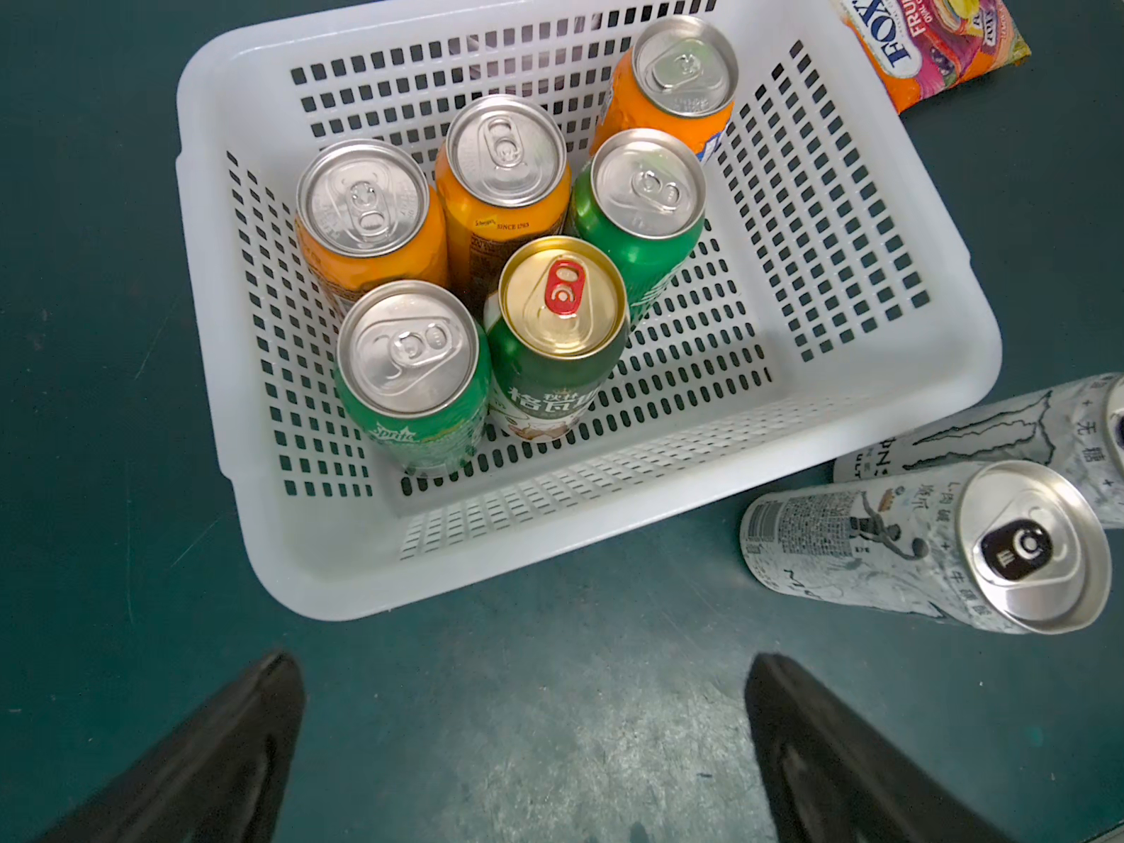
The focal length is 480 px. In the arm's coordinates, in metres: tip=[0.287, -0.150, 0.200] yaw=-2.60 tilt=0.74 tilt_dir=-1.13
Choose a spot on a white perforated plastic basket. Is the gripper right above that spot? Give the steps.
White perforated plastic basket: pixel (514, 544)
Going straight down, the gripper lands at: (497, 595)
Error right in the image ≈ 0.003 m
Error up in the image ≈ 0.026 m
Image right, in the arm's axes = (cos(yaw), sin(yaw)) = (cos(-2.60), sin(-2.60)) = (-0.857, -0.516)
Image up, in the arm's axes = (-sin(yaw), cos(yaw)) = (0.516, -0.857)
Move = error right × image right + error up × image up = 0.003 × (-0.857, -0.516) + 0.026 × (0.516, -0.857) = (0.011, -0.024) m
Goal = tip + move = (0.287, -0.150) + (0.011, -0.024) = (0.298, -0.174) m
Distance to move = √(0.011² + (-0.024)²) = 0.026 m
Lined up (within 0.02 m)? 0.026 ≥ 0.02, so no
